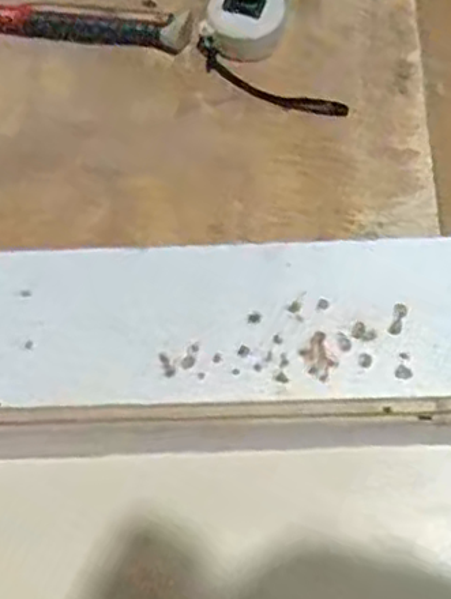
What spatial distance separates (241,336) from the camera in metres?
0.53

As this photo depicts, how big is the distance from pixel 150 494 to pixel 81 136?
28.7cm

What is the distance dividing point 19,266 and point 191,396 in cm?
15.6

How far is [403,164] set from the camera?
1.971ft

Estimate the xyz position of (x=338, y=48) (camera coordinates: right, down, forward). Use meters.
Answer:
(0.090, -0.199, 0.641)

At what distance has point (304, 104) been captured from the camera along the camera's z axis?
2.056 ft

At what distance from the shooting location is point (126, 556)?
502 mm

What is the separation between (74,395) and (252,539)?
0.467 ft

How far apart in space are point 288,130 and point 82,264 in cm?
18.5

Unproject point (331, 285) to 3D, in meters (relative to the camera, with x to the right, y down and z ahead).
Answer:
(0.071, -0.010, 0.542)

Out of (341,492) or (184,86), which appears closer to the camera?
(341,492)

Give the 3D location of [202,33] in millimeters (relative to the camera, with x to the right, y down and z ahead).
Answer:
(-18, -211, 648)

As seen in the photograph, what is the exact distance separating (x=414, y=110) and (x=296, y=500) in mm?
312

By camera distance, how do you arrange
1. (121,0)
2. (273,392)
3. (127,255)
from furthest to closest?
(121,0), (127,255), (273,392)

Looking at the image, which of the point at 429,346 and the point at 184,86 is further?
the point at 184,86

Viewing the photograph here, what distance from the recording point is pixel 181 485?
0.51 meters

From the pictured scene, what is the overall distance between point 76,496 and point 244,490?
0.10 m

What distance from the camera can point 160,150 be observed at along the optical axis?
62.5 cm

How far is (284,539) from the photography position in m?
0.49

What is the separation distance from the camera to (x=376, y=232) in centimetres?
57.6

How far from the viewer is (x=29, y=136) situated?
0.65 metres

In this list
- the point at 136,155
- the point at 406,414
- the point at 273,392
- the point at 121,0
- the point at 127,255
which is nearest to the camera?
the point at 406,414

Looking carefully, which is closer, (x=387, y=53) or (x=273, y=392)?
(x=273, y=392)
